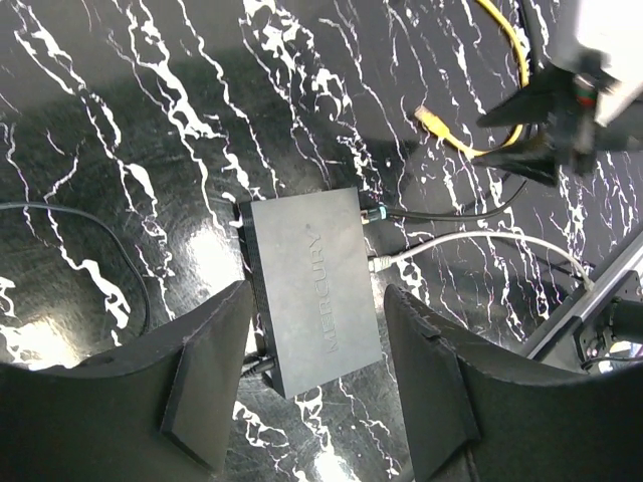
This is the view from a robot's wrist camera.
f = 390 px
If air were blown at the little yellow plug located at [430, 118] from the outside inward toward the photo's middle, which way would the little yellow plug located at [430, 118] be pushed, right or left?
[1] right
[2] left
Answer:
2
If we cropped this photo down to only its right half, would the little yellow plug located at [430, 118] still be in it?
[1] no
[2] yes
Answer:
2
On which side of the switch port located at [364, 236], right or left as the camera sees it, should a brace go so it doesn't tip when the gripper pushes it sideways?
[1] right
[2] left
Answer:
1
